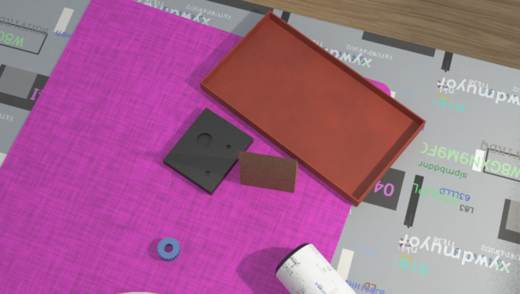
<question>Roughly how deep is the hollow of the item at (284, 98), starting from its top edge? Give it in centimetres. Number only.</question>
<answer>1.6</answer>
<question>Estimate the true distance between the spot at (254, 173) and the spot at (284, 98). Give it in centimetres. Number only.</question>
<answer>12.7</answer>
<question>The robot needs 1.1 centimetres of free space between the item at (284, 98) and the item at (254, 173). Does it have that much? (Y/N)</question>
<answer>N.</answer>
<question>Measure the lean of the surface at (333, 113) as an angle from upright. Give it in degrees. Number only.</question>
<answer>90</answer>
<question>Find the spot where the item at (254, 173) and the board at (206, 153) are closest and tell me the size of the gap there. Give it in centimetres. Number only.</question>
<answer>0.6</answer>
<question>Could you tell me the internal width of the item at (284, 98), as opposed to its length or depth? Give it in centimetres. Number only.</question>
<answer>13.0</answer>
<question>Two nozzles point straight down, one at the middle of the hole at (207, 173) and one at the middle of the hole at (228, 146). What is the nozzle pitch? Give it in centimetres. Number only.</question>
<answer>4.1</answer>
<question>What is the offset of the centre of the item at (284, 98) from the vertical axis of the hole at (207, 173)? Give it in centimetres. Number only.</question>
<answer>15.3</answer>
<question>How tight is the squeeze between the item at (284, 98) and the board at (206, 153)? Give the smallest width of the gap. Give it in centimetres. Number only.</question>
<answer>1.3</answer>
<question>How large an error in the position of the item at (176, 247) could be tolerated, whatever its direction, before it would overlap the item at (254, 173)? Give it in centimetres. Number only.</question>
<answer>10.1</answer>
